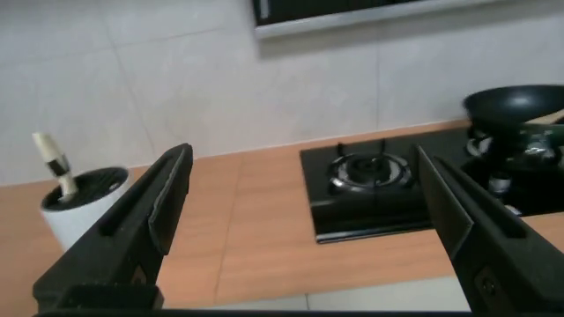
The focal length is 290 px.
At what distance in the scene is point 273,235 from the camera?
2.020ft

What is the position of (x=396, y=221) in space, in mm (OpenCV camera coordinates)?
(244, 136, 599)

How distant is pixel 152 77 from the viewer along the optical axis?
2.981 feet

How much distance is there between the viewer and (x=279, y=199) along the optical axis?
722 millimetres

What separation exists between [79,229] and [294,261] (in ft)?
1.224

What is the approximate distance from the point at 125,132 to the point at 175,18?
43.0 cm

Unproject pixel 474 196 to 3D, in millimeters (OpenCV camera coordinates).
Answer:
(61, 13, 89)

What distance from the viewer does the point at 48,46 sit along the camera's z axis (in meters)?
0.854

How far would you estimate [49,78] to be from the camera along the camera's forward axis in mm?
900

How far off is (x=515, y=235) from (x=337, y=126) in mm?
972

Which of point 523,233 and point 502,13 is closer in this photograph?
point 523,233

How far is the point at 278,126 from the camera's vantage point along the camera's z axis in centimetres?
101.4

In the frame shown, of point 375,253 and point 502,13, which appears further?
point 502,13

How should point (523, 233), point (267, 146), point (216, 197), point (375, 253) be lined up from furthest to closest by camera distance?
point (267, 146) → point (216, 197) → point (375, 253) → point (523, 233)

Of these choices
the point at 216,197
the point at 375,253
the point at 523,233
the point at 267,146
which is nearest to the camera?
the point at 523,233

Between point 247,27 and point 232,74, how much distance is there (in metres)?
0.147

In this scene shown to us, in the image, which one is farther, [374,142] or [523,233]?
[374,142]

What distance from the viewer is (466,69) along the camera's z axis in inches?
37.40

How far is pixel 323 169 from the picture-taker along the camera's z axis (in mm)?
810

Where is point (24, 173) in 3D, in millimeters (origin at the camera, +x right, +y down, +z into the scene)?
(-926, 61, 1040)

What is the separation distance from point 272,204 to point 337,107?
45.9 cm

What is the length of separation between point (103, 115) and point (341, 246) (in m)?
0.877

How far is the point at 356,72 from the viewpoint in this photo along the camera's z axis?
0.937 m
